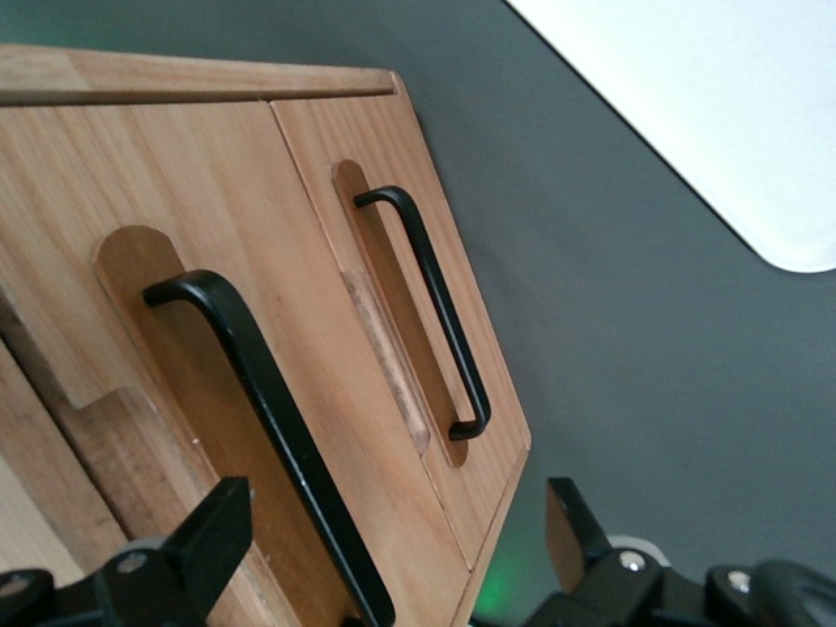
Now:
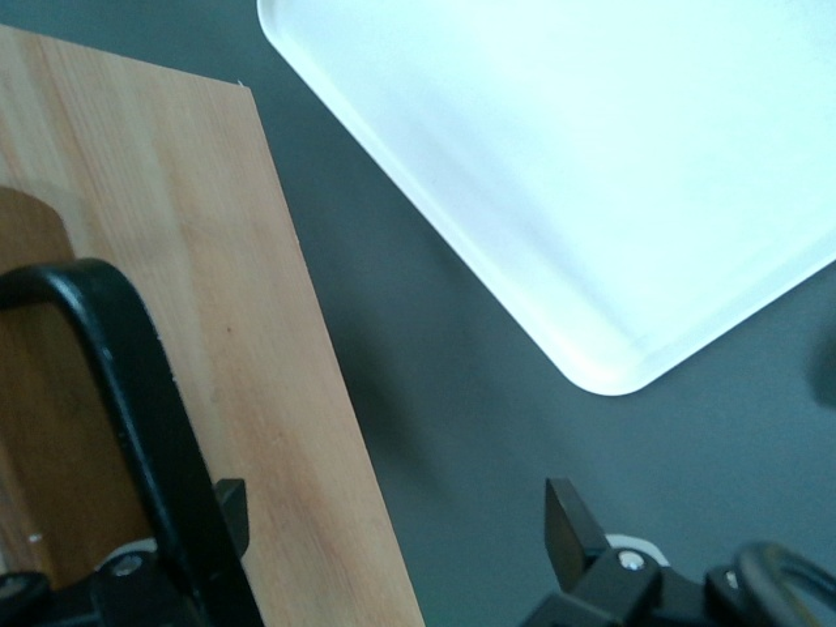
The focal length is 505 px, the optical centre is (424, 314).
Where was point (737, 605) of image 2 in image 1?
on the gripper
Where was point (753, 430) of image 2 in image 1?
out of view
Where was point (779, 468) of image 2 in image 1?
out of view
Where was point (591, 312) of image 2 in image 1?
[790, 193]
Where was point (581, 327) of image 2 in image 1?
[778, 209]
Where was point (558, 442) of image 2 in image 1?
[735, 327]
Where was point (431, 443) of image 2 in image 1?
[591, 340]
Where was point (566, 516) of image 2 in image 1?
on the gripper
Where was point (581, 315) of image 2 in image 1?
[779, 196]
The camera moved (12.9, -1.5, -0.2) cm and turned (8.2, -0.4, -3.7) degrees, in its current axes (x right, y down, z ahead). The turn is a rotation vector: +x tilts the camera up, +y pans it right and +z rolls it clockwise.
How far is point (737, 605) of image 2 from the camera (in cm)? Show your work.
In image 1: it moves with the camera, so can't triangulate
Estimated depth ≈ 8.3 cm
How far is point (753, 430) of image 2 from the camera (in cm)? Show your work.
In image 1: out of view, so can't triangulate
Estimated depth ≈ 29.6 cm
